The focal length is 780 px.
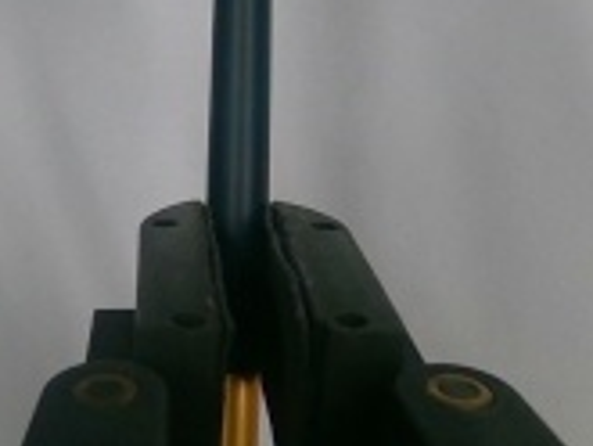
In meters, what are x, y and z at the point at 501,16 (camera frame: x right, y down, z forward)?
(0.040, -0.041, 0.164)

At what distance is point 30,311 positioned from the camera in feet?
0.504

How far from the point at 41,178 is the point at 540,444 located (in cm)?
11.3

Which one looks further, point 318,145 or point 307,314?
point 318,145

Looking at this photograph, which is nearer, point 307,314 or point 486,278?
point 307,314

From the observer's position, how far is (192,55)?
15.5 centimetres

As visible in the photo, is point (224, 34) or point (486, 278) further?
point (486, 278)

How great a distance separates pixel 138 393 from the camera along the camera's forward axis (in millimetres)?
70

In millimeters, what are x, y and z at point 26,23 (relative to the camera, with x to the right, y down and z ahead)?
(-53, -40, 149)

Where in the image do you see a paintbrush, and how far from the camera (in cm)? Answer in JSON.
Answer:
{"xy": [242, 37], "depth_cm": 10.1}

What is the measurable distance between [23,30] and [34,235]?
41 millimetres

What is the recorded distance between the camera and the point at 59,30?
0.151 meters

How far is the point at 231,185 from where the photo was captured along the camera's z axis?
10.5cm

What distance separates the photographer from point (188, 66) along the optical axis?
0.509 feet

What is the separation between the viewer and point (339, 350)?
0.078m

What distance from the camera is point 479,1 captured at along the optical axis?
0.164 meters

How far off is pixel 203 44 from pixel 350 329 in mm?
93

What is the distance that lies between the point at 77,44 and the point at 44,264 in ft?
0.146
